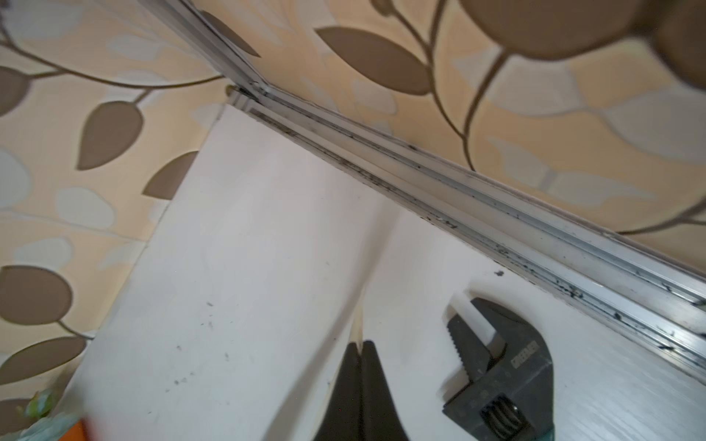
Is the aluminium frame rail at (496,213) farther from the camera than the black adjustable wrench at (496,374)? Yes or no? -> Yes.
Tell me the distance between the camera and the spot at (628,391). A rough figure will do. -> 0.15 meters.
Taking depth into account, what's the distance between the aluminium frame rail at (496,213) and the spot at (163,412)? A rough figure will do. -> 0.45 meters.
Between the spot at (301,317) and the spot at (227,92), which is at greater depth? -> The spot at (227,92).
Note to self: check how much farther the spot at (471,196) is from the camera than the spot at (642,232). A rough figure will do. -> 0.07 meters.
